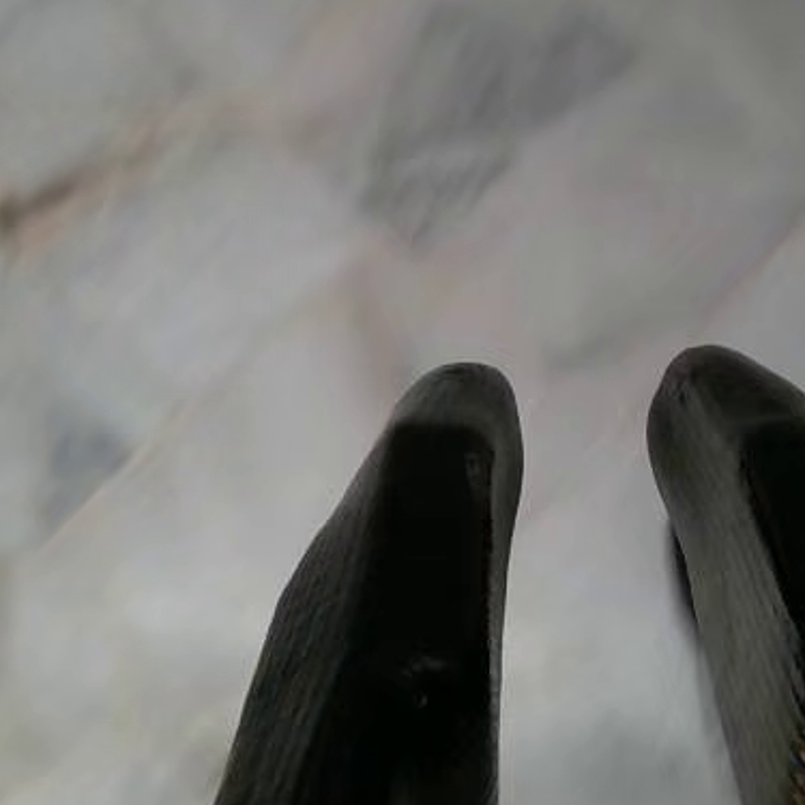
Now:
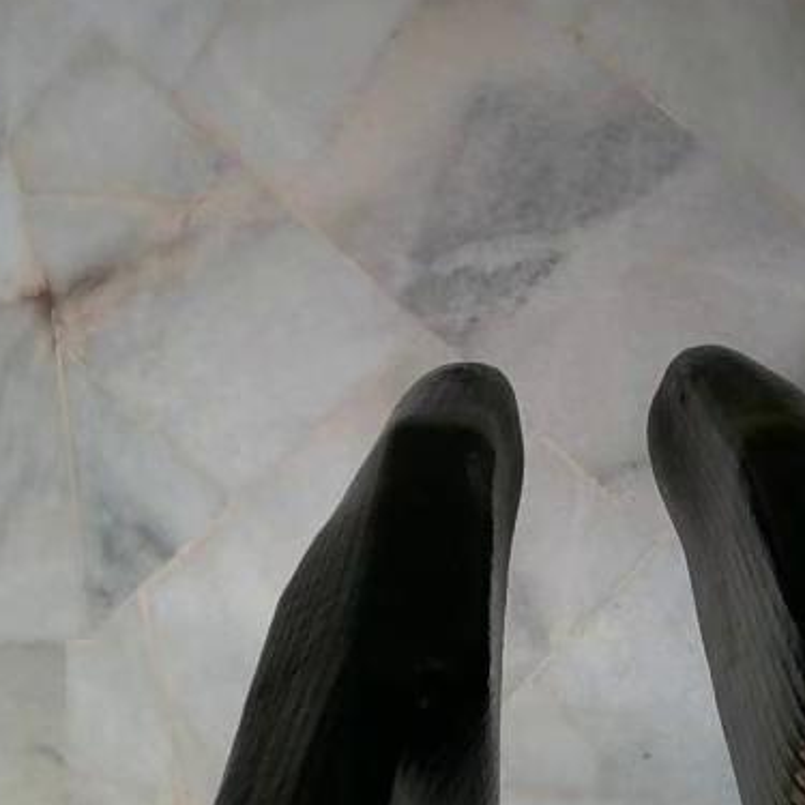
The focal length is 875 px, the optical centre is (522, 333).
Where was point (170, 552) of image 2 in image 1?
[120, 464]
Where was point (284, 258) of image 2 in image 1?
[244, 167]
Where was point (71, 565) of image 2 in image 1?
[21, 479]
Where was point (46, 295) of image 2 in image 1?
[6, 212]
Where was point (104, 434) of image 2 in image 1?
[59, 346]
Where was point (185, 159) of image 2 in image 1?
[150, 75]
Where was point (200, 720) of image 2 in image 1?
[146, 632]
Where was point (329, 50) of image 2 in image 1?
out of view
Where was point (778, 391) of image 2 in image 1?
on the gripper
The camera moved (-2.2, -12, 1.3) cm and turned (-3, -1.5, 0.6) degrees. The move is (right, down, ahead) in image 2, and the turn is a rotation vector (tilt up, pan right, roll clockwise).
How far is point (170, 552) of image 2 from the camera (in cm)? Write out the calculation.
Match in image 1: (120, 464)
Lens distortion: small
Corrected for the turn = (120, 464) rotated by (3, 1.5, -0.6) degrees = (151, 420)
Disparity in y = 420 - 552 = -132 px
Pixels from centre = 420 - 333 = 87 px
Depth = (focal length * move down - pixels from centre * move ahead) / disparity = (875 * (-12) - 87 * 1.3) / (-132) = (-10500 - 113.1) / (-132) = -10613.1 / (-132) = 80.4 cm
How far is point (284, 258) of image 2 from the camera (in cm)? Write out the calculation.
Match in image 1: (244, 167)
Lens distortion: small
Corrected for the turn = (244, 167) rotated by (3, 1.5, -0.6) degrees = (264, 123)
Disparity in y = 123 - 258 = -135 px
Pixels from centre = 123 - 333 = -210 px
Depth = (focal length * move down - pixels from centre * move ahead) / disparity = (875 * (-12) - (-210) * 1.3) / (-135) = (-10500 - (-273)) / (-135) = -10227 / (-135) = 75.8 cm
